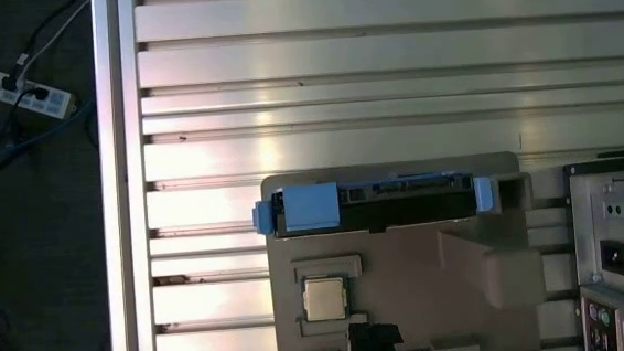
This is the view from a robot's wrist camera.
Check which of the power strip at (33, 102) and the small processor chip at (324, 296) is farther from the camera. The power strip
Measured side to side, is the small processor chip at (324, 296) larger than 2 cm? Yep
